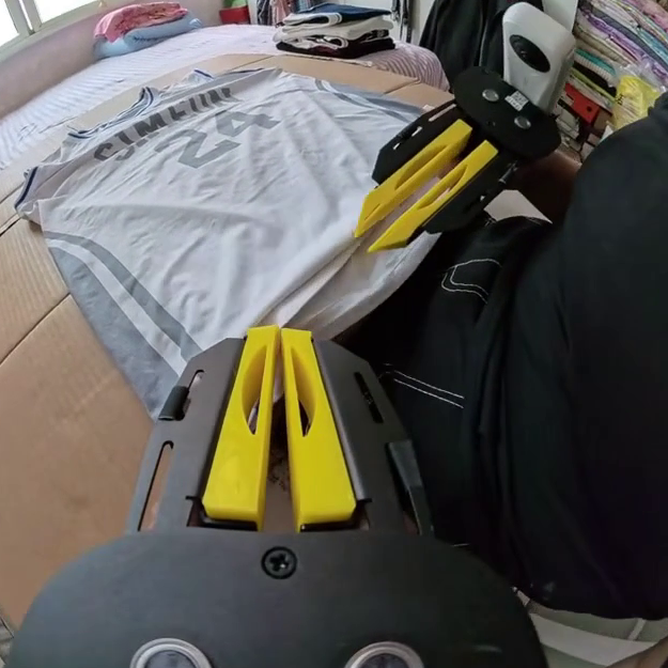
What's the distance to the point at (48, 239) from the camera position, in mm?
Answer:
249 millimeters.
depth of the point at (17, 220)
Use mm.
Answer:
280 millimeters.
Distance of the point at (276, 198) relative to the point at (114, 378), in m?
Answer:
0.238 meters.
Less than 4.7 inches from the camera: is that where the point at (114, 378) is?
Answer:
No.
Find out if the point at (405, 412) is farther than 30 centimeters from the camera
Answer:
No.
